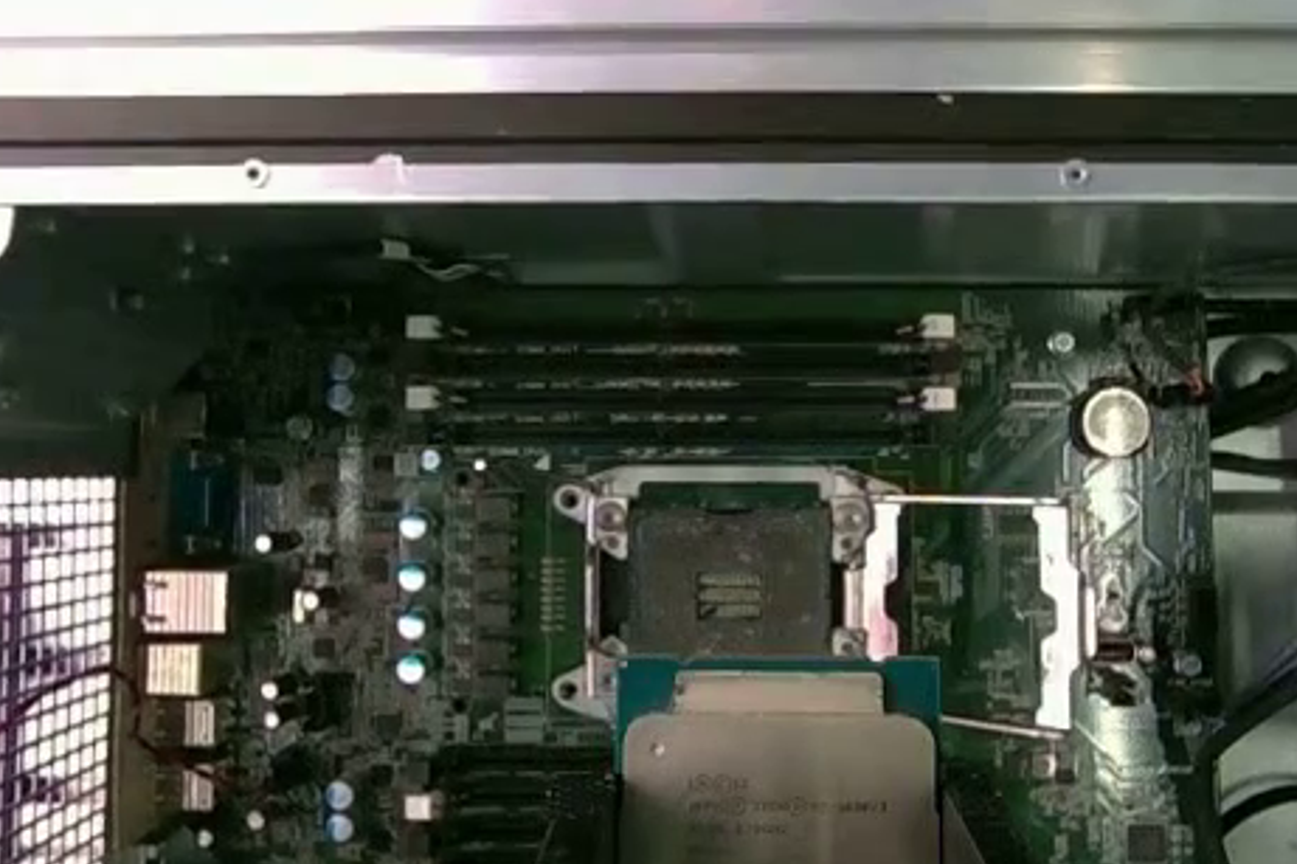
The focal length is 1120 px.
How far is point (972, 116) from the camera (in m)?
0.185
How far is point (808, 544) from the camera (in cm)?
32.5
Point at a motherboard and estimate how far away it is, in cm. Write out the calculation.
Pixel: (457, 496)
Opposite edges: (148, 590), (1214, 622)
Size in pixels = √((1214 - 148)² + (622 - 590)²) = 1066 px
Actual size ≈ 30.0 cm
Depth = focal length · actual size / size in pixels = 1120 · 30.0 / 1066 = 31.5 cm
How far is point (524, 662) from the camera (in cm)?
32.7
